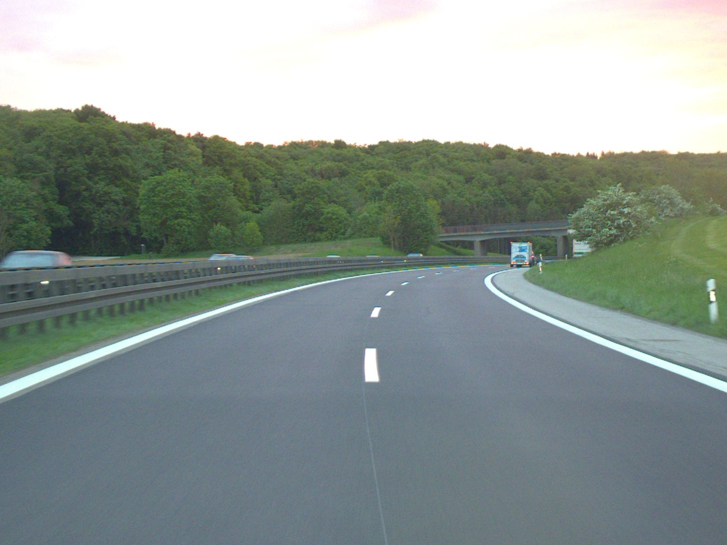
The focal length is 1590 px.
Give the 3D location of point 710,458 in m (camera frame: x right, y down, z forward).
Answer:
(2.57, 1.37, 11.79)

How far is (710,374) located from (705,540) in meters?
11.4

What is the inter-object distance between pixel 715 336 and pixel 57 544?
21.3m

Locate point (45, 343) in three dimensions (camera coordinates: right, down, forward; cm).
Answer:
(-450, 100, 2264)

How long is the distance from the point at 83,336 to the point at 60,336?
467 millimetres

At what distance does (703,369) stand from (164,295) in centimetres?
1630

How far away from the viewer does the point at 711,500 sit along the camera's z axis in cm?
987

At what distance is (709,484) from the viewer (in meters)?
10.5

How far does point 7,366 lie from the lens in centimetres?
1888

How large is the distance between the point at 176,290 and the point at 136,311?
3.18 m

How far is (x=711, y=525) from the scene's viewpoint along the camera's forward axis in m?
8.99

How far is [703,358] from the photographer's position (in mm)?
22732

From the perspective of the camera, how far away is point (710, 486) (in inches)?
412

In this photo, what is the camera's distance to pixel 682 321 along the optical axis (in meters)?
33.1

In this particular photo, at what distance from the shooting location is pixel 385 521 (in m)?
9.07

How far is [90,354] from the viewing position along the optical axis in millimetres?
22401

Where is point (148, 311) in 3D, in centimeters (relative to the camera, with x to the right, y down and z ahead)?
(-463, 84, 3428)
